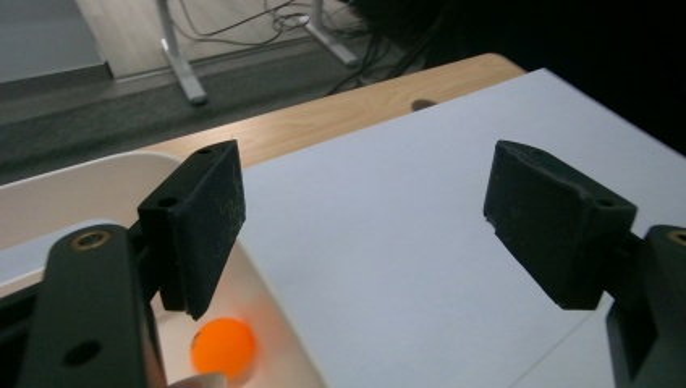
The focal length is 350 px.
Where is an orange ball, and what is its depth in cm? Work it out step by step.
Pixel: (222, 348)
Edge pixels: (191, 348), (254, 348)
Size in the image = 254 - 191 = 63 px
True size: about 4.1 cm
Distance = focal length * true size / size in the image = 350 * 4.1 / 63 = 22.8 cm
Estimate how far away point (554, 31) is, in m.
1.12
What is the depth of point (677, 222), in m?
0.41
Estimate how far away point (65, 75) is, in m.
1.42
